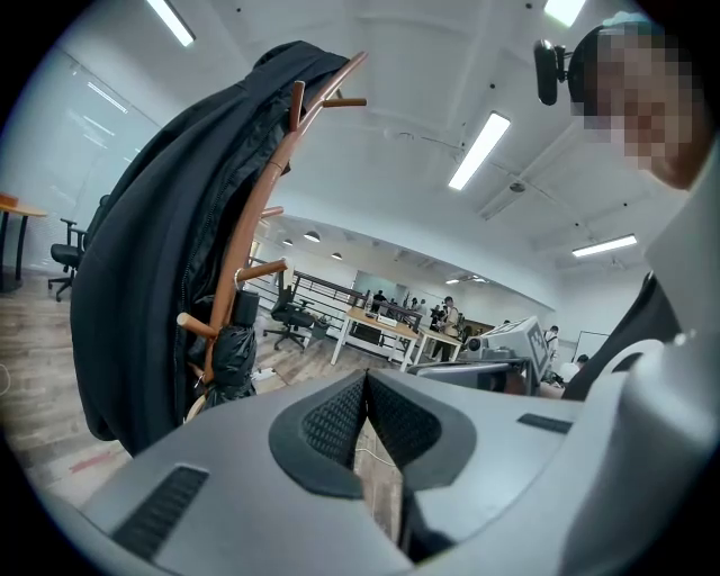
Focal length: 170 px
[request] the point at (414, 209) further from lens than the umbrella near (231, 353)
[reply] yes
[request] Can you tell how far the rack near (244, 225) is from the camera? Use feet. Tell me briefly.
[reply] 0.8 feet or so.
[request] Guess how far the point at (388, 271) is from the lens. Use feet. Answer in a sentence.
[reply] That's 14.7 feet.
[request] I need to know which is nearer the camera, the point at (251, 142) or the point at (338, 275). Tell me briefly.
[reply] Should be the point at (251, 142).
